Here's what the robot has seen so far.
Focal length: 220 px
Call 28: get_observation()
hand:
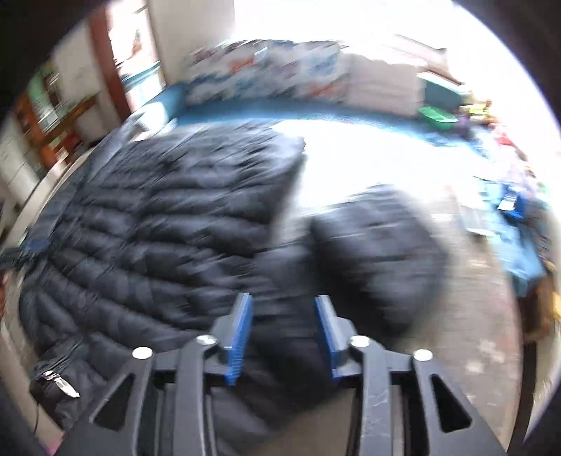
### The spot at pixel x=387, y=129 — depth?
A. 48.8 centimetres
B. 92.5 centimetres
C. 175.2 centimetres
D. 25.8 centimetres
B.

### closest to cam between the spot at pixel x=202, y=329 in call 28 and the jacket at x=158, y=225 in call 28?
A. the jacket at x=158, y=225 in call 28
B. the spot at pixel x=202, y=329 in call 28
B.

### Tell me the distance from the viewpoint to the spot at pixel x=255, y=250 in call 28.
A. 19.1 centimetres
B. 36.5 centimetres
A.

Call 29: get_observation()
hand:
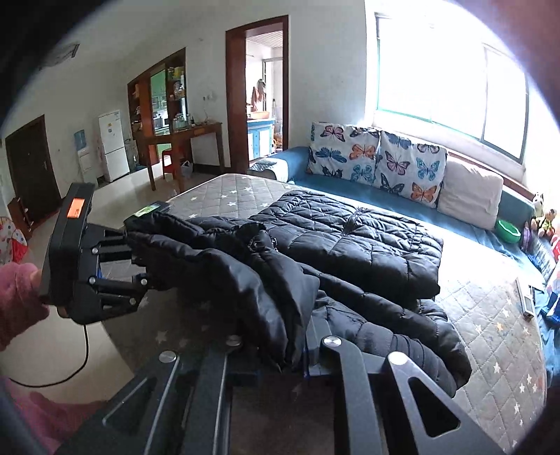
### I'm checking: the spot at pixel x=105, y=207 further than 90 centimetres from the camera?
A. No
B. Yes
B.

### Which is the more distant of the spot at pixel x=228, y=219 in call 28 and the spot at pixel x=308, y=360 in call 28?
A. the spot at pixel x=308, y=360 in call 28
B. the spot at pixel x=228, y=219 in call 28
B.

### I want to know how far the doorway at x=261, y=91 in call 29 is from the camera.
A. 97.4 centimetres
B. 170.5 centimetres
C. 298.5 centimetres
C.

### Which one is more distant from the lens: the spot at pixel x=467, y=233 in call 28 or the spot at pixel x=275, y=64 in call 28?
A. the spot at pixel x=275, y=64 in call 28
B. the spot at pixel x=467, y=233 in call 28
A.

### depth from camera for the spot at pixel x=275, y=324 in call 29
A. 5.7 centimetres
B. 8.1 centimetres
B.

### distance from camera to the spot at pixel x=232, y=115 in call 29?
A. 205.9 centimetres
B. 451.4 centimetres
A.

